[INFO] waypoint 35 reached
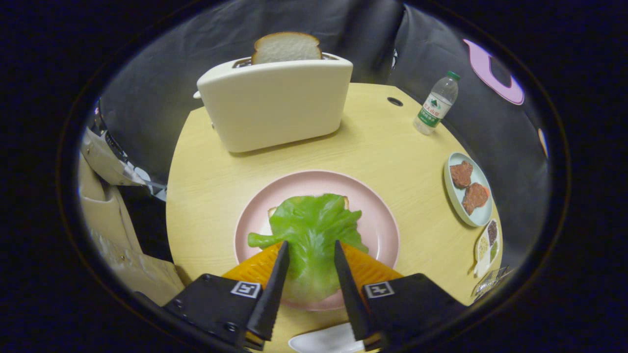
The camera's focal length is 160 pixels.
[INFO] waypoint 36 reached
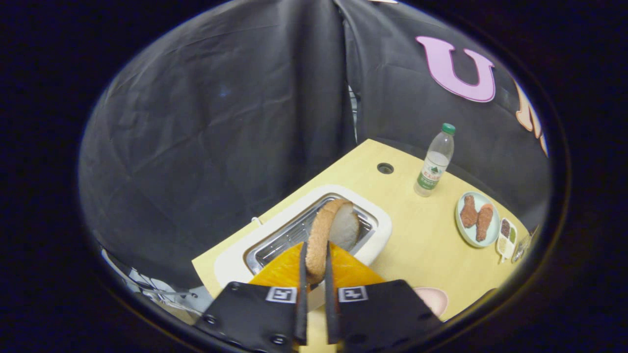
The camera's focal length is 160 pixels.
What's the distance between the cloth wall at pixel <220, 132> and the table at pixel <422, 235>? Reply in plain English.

roughly 59.9 centimetres

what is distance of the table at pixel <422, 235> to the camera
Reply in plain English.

That's 28.0 centimetres.

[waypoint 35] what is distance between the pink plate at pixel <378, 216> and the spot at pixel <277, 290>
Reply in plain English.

My estimate is 16.3 centimetres.

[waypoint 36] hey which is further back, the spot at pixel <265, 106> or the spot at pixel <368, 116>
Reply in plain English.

That would be the spot at pixel <368, 116>.

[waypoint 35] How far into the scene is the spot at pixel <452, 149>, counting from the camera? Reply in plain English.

I'd say 32.6 centimetres.

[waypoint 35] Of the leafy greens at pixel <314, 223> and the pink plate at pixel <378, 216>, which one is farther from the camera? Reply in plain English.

The pink plate lies farther out.

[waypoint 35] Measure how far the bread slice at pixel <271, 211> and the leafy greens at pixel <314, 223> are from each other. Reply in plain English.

approx 6.0 centimetres

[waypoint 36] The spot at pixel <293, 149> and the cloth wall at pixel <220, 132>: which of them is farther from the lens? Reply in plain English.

I'd go with the spot at pixel <293, 149>.

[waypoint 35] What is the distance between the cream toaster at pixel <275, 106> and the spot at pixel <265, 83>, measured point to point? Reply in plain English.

~4.0 centimetres

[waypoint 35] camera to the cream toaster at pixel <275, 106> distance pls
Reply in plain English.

Roughly 18.3 centimetres from the viewpoint.

